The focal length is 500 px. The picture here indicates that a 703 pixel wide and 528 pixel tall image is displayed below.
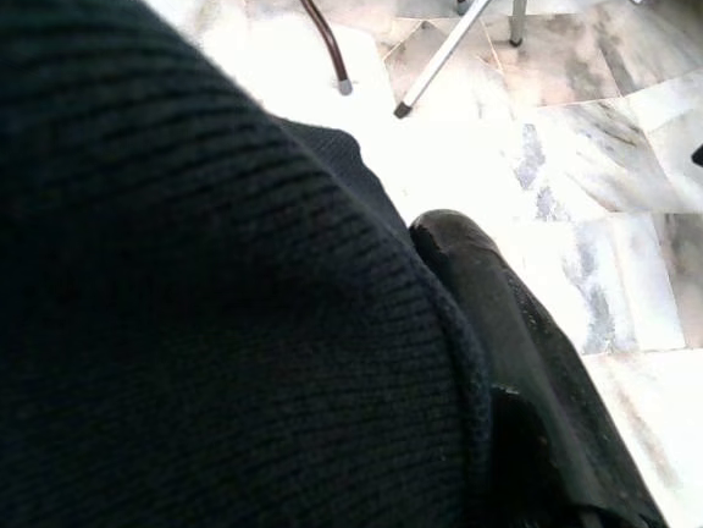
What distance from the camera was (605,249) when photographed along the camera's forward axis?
993mm

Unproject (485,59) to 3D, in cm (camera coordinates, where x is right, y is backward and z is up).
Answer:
(32.1, -116.1, 48.8)

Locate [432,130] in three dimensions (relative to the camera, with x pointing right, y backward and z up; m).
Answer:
(0.173, -1.029, 0.282)

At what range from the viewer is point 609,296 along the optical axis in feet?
3.113

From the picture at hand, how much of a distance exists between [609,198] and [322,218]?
1.148m

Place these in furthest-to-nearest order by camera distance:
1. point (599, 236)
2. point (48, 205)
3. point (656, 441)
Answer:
1. point (599, 236)
2. point (656, 441)
3. point (48, 205)

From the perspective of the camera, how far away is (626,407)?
33.98 inches

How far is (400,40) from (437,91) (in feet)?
0.514

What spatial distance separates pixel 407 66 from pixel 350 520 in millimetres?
1138

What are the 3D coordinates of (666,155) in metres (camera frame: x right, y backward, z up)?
(0.748, -1.148, 0.256)

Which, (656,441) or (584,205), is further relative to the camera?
(584,205)

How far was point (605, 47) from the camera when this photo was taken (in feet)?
4.201

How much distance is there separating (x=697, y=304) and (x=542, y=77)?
614 millimetres

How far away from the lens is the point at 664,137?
117.6cm

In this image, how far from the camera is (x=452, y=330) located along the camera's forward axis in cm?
6.1

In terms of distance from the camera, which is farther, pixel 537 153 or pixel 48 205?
pixel 537 153

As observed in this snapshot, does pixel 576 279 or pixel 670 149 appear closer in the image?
pixel 576 279

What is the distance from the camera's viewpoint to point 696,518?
0.812 metres

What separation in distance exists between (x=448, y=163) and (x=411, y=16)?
425 millimetres

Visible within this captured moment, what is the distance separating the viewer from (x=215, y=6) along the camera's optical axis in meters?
1.043

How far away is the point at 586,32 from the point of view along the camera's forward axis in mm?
1289

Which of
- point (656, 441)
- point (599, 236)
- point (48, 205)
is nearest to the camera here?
point (48, 205)

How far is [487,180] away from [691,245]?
47.0 cm
